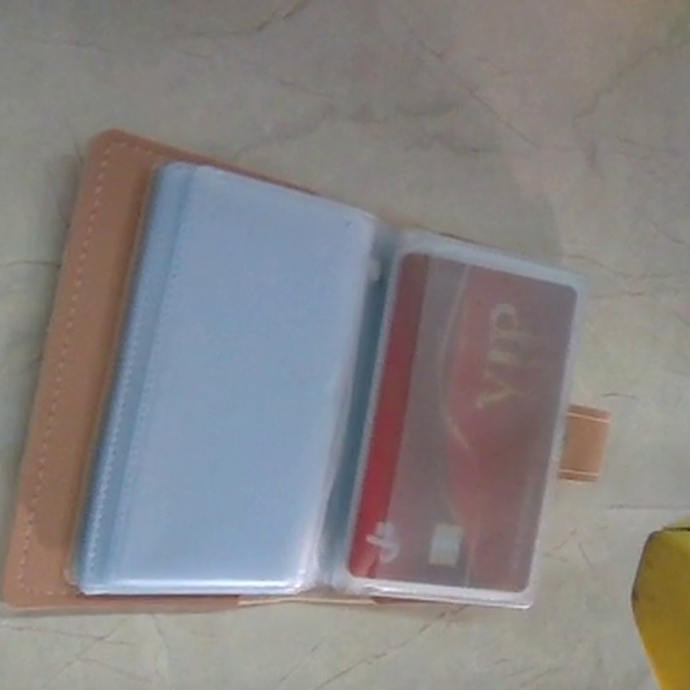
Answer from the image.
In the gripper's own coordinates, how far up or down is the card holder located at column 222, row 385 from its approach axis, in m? 0.023 meters down
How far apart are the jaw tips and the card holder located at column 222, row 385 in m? About 0.081 meters
